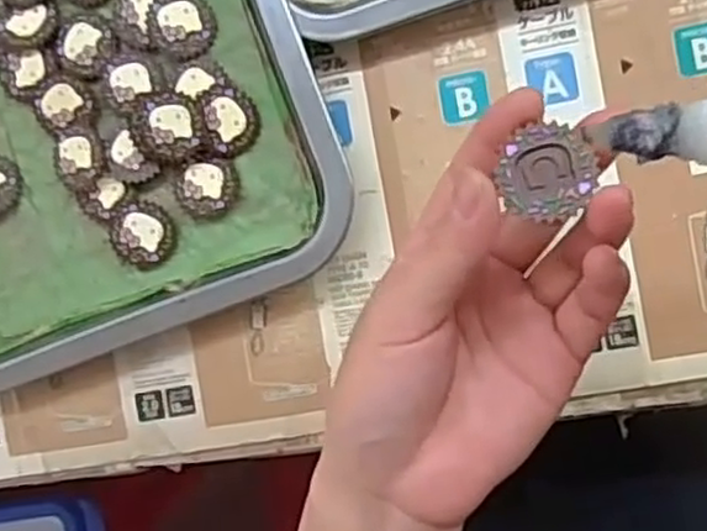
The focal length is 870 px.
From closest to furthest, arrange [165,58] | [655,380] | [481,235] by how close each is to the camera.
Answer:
[481,235] < [655,380] < [165,58]

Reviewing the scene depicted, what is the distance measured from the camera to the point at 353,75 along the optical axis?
0.369 meters

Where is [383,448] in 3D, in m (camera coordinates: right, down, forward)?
(0.009, 0.055, 0.260)

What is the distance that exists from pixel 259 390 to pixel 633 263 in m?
0.168

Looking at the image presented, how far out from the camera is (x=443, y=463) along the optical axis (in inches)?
10.48

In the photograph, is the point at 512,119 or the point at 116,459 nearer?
the point at 512,119

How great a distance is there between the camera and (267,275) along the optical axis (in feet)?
1.176

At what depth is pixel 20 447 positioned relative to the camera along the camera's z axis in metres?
0.408

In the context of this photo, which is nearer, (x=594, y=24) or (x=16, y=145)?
(x=594, y=24)

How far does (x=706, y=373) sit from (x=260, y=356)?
7.32 inches

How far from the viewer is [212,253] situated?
385mm

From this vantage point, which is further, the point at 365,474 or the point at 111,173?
the point at 111,173

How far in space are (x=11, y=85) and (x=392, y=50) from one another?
172 mm

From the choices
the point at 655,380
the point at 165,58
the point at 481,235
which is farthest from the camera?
the point at 165,58

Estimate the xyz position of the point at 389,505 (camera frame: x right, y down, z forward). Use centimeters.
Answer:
(1.1, 7.4, 26.9)

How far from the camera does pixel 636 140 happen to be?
0.197 m

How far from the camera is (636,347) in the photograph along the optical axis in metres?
0.348

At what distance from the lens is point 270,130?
0.375 metres

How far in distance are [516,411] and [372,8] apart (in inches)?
6.88

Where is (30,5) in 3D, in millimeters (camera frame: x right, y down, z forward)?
(-141, -113, 388)

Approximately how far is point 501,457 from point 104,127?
22.9cm

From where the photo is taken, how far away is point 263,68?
37.4cm

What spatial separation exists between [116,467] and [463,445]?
19.6 cm
